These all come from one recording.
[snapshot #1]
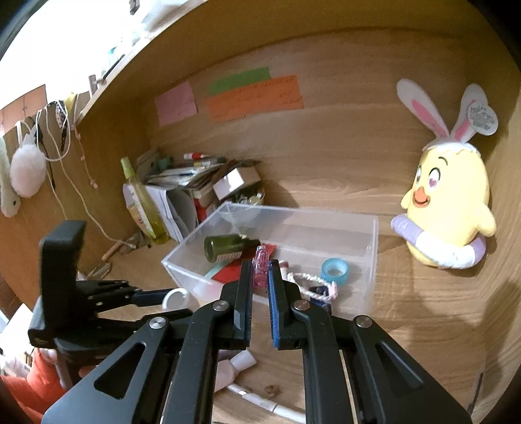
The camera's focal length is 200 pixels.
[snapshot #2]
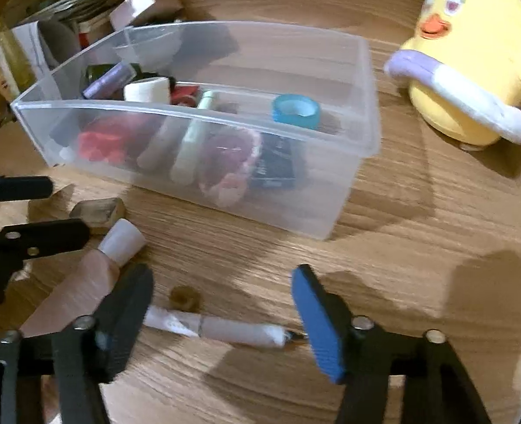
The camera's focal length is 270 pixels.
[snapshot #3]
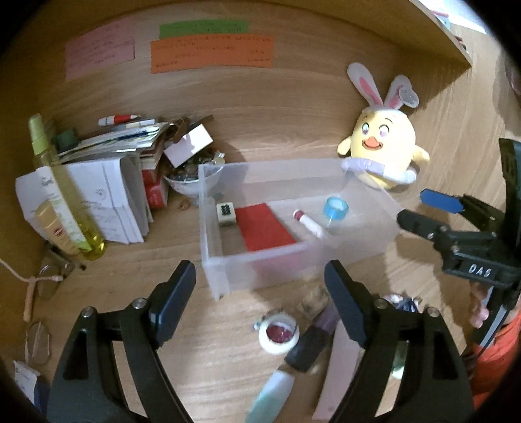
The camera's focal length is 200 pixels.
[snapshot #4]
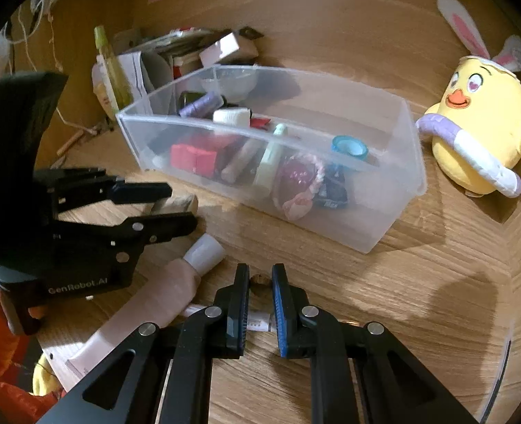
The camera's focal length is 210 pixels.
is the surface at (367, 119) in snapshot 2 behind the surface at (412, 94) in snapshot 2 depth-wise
no

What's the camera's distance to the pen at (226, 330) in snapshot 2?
11.7 cm

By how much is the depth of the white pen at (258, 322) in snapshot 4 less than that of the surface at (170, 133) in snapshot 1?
36.8 cm

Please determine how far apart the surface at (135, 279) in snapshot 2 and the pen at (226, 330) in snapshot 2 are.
5.1 cm

